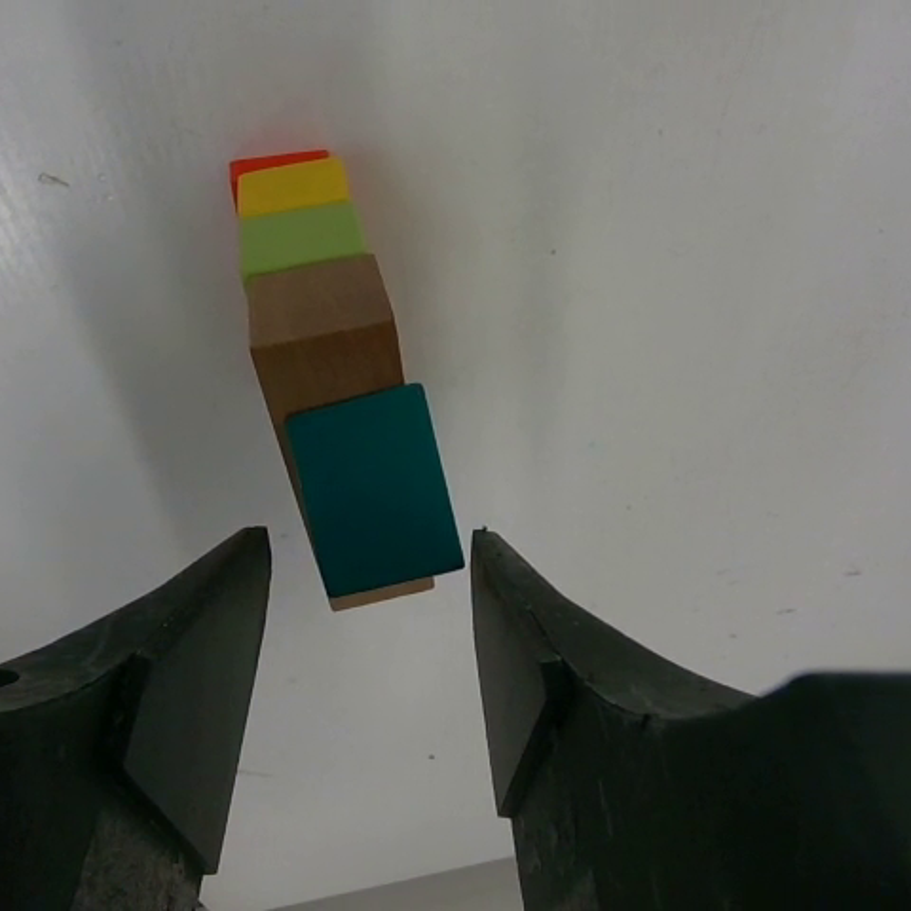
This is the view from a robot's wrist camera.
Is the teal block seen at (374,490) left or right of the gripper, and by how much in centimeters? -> 0.2 cm right
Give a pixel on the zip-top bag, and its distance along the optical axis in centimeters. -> Can't see any zip-top bag
